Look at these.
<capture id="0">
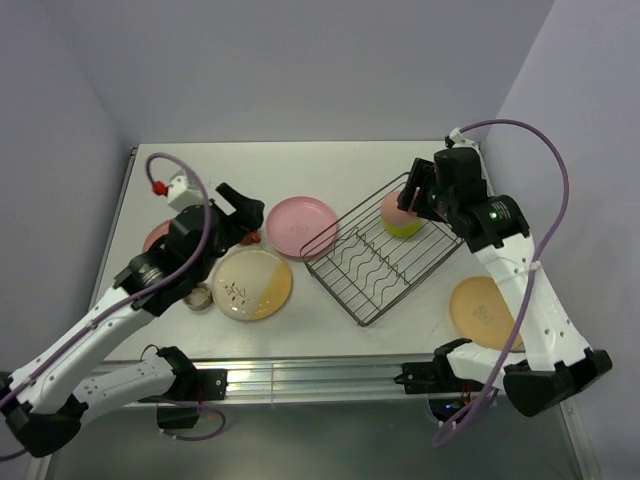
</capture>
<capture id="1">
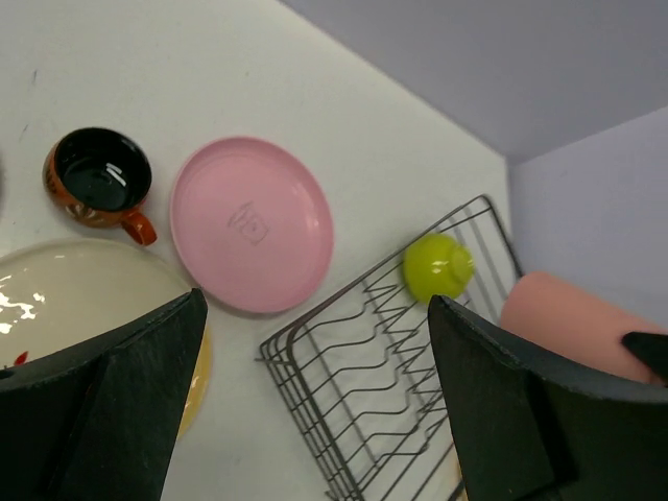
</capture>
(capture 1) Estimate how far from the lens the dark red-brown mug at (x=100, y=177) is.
Roughly 0.362 m.
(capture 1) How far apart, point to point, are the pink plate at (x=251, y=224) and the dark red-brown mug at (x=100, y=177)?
I'd say 0.159 m.
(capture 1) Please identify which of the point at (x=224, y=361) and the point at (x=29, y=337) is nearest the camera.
That would be the point at (x=29, y=337).
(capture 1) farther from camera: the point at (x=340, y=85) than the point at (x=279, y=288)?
yes
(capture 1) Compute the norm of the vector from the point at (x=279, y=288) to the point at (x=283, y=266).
It comes to 0.028 m.
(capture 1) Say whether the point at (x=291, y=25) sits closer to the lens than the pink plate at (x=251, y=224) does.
no
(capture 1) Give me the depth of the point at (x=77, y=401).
0.076 m from the camera.
